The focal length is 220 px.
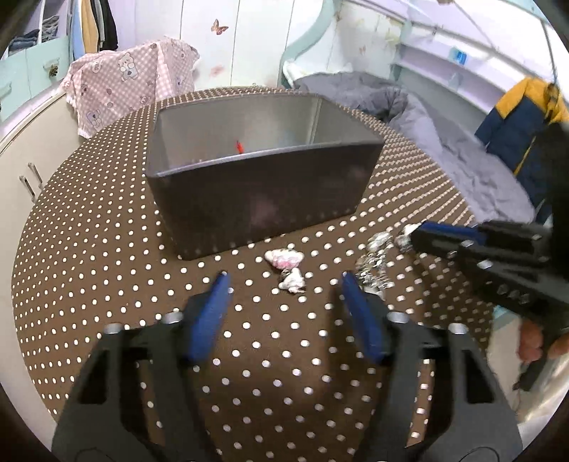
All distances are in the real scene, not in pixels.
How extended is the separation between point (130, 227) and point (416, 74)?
7.292 ft

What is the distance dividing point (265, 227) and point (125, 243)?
0.342 feet

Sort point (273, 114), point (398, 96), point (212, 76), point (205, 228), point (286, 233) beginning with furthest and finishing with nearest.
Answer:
point (212, 76), point (398, 96), point (273, 114), point (286, 233), point (205, 228)

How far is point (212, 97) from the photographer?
0.330m

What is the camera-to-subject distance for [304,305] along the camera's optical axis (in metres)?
0.120

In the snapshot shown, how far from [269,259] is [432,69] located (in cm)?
205.9

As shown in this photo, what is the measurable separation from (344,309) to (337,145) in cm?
9.5

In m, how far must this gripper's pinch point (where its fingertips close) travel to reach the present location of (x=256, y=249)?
0.027

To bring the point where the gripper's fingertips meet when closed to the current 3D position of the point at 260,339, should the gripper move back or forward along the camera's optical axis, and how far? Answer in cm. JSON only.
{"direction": "back", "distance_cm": 2.7}

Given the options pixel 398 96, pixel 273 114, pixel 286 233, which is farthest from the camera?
pixel 398 96

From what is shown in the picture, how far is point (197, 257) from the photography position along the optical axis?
0.429ft

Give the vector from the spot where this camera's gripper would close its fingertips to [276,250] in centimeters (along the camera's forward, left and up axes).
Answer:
(1.0, 0.6, 1.5)

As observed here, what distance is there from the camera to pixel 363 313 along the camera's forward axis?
8.0cm

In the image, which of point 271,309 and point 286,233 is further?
point 286,233

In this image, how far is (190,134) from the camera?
0.522 feet

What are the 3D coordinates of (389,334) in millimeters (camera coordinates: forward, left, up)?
(66, -38, -42)

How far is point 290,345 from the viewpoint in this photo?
0.339 ft

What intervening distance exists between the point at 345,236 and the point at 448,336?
109 millimetres

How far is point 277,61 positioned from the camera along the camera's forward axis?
1.365 m

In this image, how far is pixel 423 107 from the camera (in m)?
0.790

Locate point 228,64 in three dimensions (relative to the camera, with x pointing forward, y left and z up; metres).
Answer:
(1.266, 0.414, 1.132)

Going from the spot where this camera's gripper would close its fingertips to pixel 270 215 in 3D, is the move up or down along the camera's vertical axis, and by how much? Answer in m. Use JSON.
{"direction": "up", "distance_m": 0.037}

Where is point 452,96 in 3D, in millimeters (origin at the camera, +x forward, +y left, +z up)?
(1124, -1292, 959)

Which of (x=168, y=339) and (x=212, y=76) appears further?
(x=212, y=76)

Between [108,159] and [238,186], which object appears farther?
[108,159]

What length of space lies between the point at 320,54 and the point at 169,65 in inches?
48.28

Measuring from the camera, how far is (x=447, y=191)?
0.228 m
